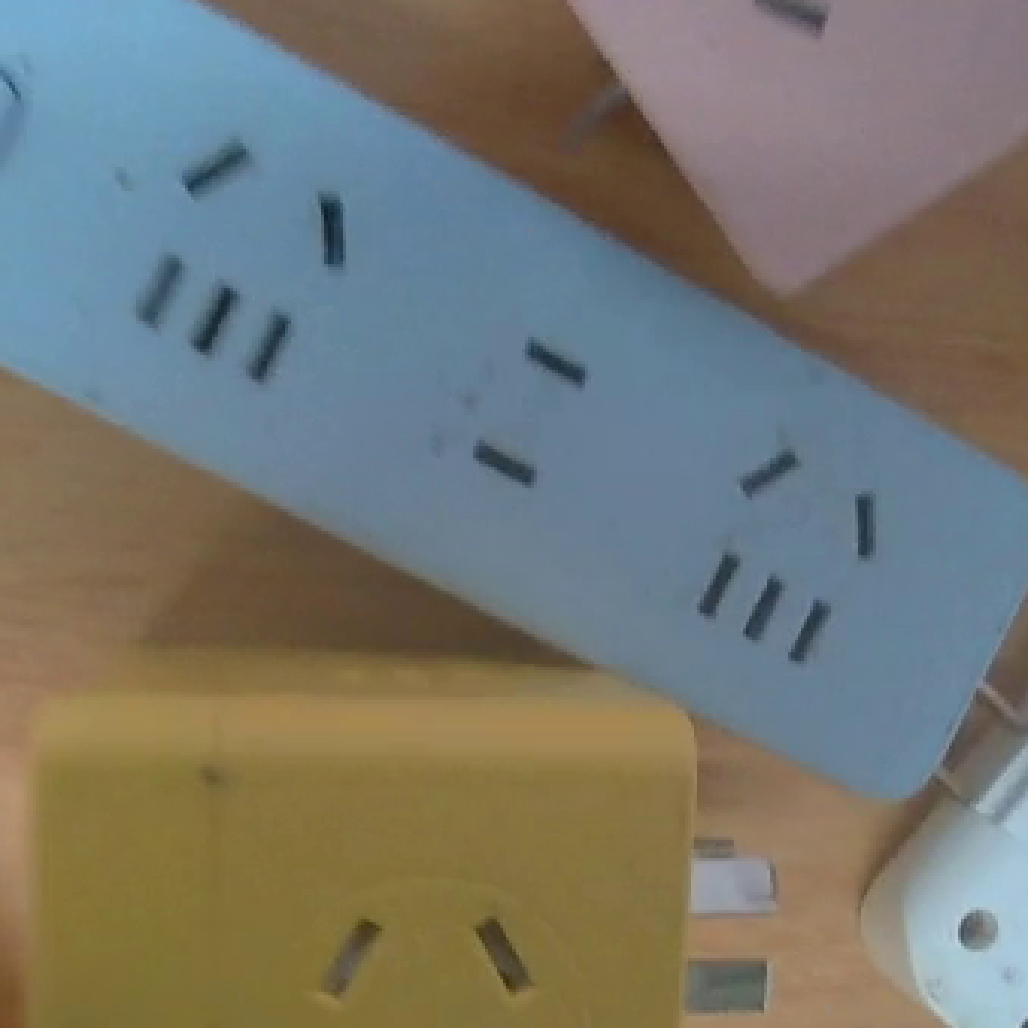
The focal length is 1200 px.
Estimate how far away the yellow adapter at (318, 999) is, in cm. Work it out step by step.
True size ~ 5.7 cm
Edges: (34, 996), (680, 1005)
Size in pixels = sqrt((680 - 34)**2 + (1005 - 996)**2) = 646 px
Distance from the camera = focal length * true size / size in pixels = 1200 * 5.7 / 646 = 10.6 cm
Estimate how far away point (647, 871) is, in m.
0.11
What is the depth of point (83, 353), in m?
0.13
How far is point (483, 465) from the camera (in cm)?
13.4
